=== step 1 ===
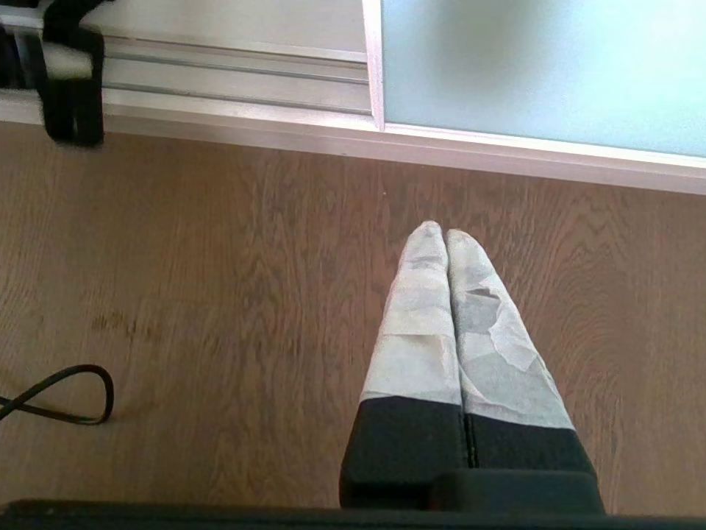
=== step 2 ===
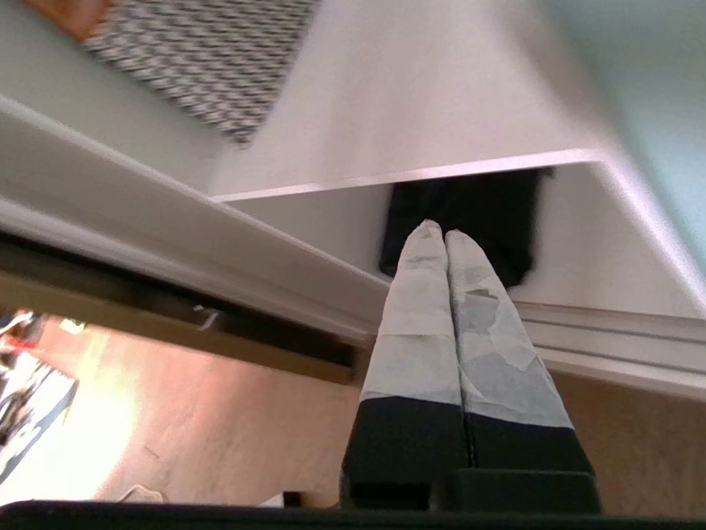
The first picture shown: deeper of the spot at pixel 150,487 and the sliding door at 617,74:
spot at pixel 150,487
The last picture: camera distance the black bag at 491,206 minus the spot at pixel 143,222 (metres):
0.142
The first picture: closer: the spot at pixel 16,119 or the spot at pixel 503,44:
spot at pixel 503,44
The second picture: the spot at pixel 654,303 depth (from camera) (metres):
0.666
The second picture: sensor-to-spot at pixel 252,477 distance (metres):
1.299
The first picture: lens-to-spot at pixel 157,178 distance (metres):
0.686
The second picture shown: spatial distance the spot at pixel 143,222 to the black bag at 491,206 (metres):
0.573
